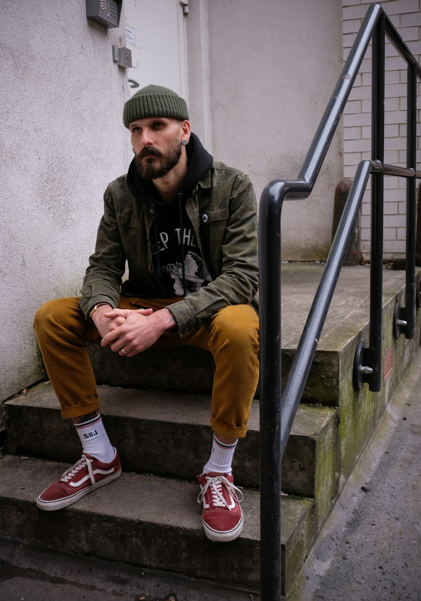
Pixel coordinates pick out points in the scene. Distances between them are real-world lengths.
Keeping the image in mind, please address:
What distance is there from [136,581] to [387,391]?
68.3 inches

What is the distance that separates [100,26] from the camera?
280 cm

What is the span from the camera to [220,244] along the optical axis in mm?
2043

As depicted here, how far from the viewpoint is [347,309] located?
269 centimetres

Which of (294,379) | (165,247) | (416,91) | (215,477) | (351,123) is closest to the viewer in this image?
(294,379)

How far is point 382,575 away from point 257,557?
0.43 m

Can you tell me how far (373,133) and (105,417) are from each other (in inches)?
60.2

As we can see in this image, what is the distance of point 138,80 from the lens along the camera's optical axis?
3551 millimetres

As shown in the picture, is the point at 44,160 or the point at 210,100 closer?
the point at 44,160

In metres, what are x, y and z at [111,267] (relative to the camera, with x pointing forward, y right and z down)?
(2.21, -0.42, -0.14)

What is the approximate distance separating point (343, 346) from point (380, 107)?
937mm

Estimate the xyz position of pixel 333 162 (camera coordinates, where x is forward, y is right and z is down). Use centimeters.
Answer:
(442, 103, -115)

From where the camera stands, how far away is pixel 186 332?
1.99 m

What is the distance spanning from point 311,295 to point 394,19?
94.2 inches

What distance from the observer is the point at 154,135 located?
2037 mm

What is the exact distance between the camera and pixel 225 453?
5.84 ft

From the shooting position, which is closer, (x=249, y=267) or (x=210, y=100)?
(x=249, y=267)

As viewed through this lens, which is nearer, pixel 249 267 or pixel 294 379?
pixel 294 379

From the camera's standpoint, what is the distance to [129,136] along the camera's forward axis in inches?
123

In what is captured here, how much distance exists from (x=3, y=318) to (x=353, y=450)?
161cm

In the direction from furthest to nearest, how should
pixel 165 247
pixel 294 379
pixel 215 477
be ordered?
pixel 165 247 → pixel 215 477 → pixel 294 379

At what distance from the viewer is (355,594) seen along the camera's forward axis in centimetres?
164

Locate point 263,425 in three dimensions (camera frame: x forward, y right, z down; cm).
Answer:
(116, 12, 28)
